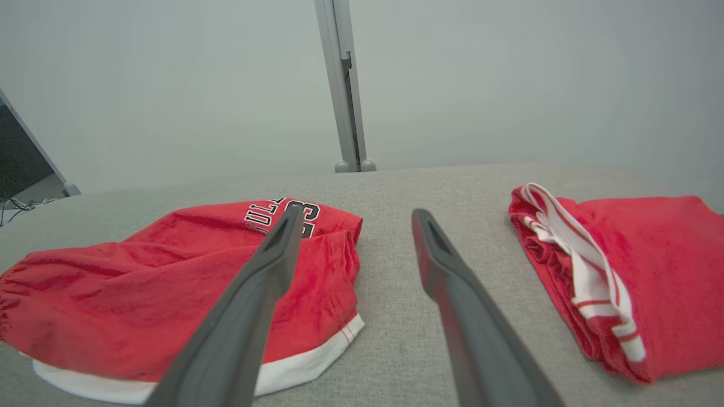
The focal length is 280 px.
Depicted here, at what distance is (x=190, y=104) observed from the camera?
0.704 meters

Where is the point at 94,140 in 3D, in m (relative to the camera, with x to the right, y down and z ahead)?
(-0.799, -0.175, 0.807)

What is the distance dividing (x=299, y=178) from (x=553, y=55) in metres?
0.556

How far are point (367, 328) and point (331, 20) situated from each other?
0.594 metres

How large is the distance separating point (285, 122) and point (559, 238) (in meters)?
0.631

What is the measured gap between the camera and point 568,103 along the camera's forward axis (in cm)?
58.7

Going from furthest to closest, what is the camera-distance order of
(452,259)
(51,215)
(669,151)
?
(669,151)
(51,215)
(452,259)

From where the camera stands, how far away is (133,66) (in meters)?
0.669

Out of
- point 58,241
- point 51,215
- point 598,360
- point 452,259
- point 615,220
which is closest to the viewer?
point 452,259

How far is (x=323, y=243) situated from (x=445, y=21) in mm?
534

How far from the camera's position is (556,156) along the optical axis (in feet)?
2.146

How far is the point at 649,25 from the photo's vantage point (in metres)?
0.488

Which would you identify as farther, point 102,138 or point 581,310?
point 102,138

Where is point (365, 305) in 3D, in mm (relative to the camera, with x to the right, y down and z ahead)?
(4, 85, 221)

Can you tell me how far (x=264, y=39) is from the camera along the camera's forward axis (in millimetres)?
598

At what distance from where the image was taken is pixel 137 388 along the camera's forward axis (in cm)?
18.2

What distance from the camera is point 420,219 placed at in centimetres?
9.9

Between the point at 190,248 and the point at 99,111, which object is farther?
the point at 99,111

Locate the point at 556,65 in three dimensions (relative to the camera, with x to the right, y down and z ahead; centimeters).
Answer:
(40.0, -27.2, 55.2)

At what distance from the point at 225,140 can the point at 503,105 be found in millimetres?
696

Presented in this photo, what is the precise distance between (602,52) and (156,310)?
0.799 metres

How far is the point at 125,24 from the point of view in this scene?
24.19 inches

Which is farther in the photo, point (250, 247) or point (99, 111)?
point (99, 111)
